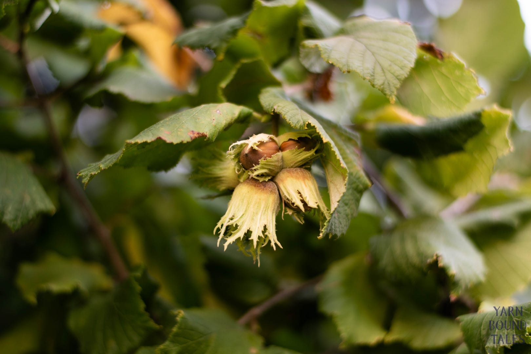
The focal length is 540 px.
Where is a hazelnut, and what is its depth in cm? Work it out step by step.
Location: (257, 153)
Edge pixels: (240, 162), (278, 144)
Apparent size = √((278 − 240)² + (162 − 144)²) = 42 px
Physical size ≈ 1.6 cm
Distance = focal length × physical size / apparent size = 540 × 1.6 / 42 = 20.6 cm
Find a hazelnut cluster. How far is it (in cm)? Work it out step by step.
Location: (270, 188)
Edge pixels: (226, 248), (302, 131)
Apparent size = √((302 − 226)² + (248 − 131)²) = 140 px
Physical size ≈ 5.3 cm
Distance = focal length × physical size / apparent size = 540 × 5.3 / 140 = 20.4 cm
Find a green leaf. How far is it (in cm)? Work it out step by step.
Location: (172, 138)
Edge pixels: (81, 178), (245, 108)
Apparent size = √((245 − 81)² + (178 − 108)²) = 178 px
Physical size ≈ 6.8 cm
Distance = focal length × physical size / apparent size = 540 × 6.8 / 178 = 20.6 cm
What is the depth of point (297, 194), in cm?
20.1
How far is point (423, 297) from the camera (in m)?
0.286
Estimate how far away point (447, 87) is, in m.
0.244
